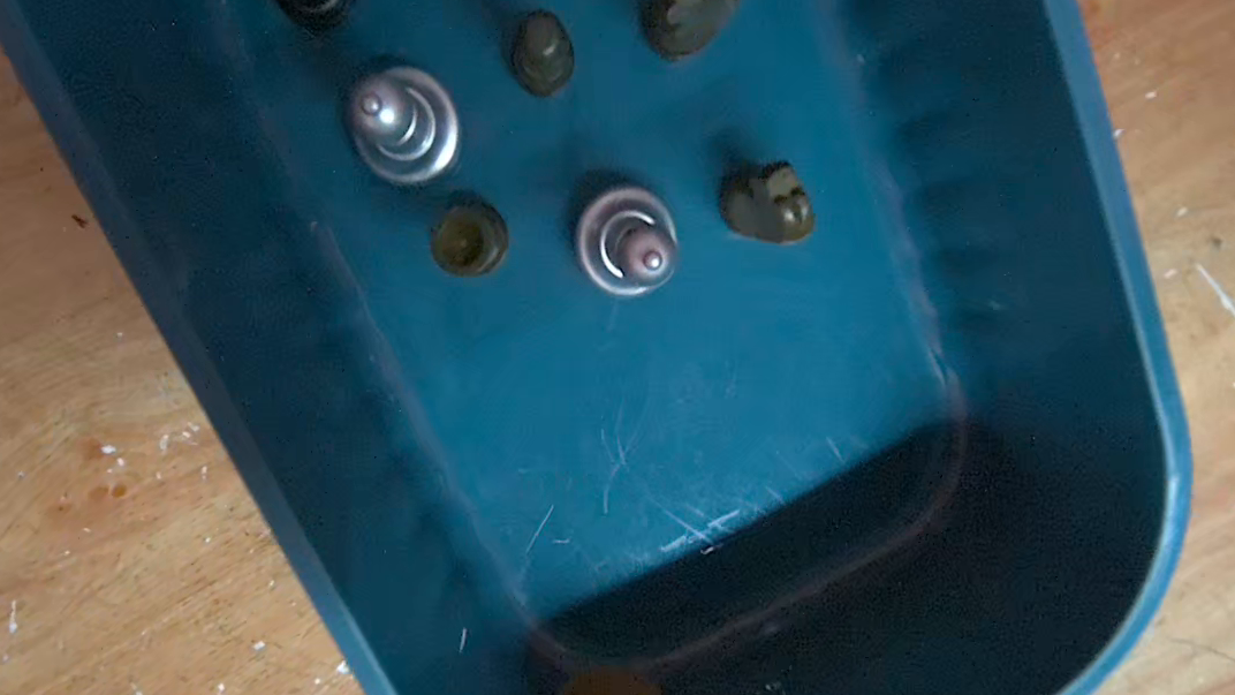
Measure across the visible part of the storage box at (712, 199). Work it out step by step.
True size ≈ 16.8 cm
Edge pixels: (172, 349), (1101, 92)
Size in pixels = √((1101 - 172)² + (349 - 92)²) = 964 px
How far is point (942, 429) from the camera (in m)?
0.215
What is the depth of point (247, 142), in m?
0.181
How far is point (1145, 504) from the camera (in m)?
0.160
